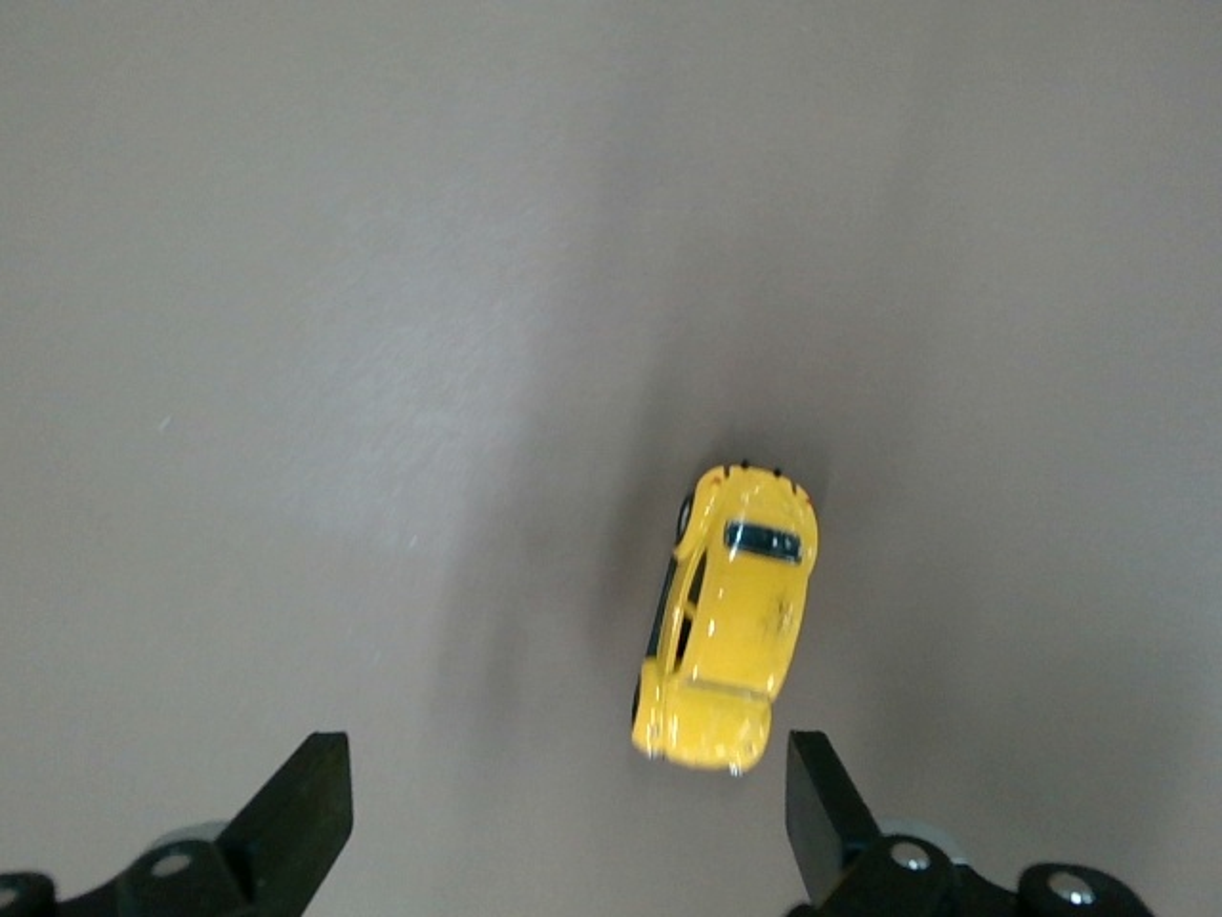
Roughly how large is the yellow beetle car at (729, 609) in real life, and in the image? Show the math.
Physical span: about 10.0 cm
Opposite edges: (691, 767), (764, 470)
Apparent span = sqrt((764 - 691)^2 + (767 - 470)^2) = 306 px
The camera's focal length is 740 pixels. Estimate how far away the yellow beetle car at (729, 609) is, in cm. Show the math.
Depth = focal length * physical span / apparent span = 740 * 10.0 / 306 = 24.2 cm
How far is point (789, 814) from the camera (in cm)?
14.7
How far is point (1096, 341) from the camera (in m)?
0.271
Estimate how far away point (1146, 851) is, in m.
0.291
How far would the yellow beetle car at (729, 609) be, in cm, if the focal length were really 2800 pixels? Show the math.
Depth = focal length * physical span / apparent span = 2800 * 10.0 / 306 = 91.5 cm
